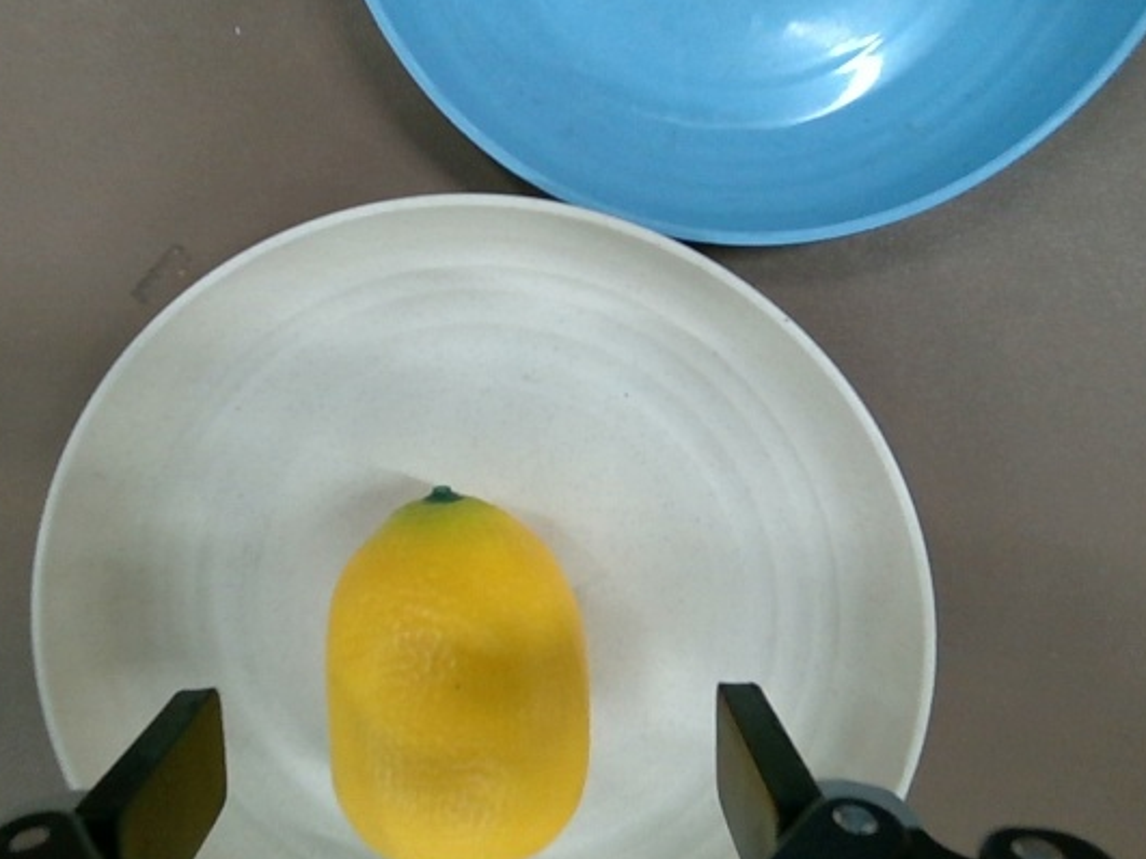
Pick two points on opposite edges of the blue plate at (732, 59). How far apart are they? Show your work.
True size ~ 15.8 cm
Opposite edges: (402, 59), (1123, 59)
Apparent size = 1123 - 402 = 721 px
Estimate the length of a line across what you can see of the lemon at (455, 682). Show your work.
True size ~ 5.7 cm
Opposite edges: (326, 682), (588, 682)
Apparent size = 588 - 326 = 262 px
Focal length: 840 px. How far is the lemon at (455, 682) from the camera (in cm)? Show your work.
Depth = focal length * true size / apparent size = 840 * 5.7 / 262 = 18.3 cm
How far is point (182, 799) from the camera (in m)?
0.130
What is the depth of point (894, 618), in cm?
20.1
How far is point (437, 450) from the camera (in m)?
0.225
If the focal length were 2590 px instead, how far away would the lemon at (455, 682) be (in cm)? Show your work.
Depth = focal length * true size / apparent size = 2590 * 5.7 / 262 = 56.3 cm
